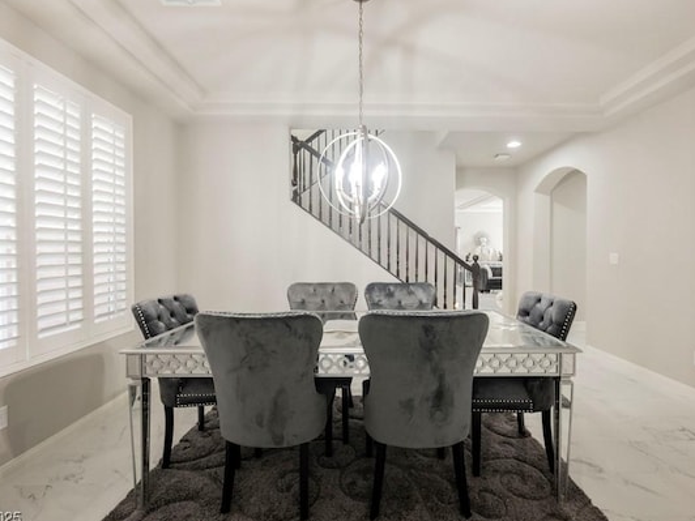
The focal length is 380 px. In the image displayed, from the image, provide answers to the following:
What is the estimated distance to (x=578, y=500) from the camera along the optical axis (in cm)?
178

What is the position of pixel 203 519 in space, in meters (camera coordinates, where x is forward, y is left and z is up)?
(1.74, 0.64, -1.16)

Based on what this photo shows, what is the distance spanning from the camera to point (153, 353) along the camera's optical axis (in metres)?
1.80

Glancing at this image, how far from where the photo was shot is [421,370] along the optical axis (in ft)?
5.11

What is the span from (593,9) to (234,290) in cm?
388

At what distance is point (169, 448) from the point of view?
2.17m

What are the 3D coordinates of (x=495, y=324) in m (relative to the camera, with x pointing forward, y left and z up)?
(2.36, -0.95, -0.41)

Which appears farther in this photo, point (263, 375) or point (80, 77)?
point (80, 77)

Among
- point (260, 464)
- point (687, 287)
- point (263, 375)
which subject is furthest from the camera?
point (687, 287)

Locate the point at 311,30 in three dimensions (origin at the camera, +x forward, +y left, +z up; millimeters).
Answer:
(2626, 247, 1613)

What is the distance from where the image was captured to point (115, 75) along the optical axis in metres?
3.02

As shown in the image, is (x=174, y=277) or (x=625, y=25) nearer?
(x=625, y=25)

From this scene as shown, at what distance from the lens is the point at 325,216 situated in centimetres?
549

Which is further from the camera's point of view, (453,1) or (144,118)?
(144,118)

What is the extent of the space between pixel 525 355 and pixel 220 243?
132 inches

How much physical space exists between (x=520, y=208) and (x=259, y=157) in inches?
176

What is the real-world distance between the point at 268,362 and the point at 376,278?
9.36 feet

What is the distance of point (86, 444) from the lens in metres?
2.46

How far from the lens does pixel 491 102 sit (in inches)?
146

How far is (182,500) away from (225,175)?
3147 mm

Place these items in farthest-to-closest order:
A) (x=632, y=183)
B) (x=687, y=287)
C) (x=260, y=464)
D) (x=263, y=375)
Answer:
(x=632, y=183) > (x=687, y=287) > (x=260, y=464) > (x=263, y=375)

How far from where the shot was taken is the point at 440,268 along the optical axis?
5.64 m

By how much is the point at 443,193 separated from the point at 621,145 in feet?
7.64
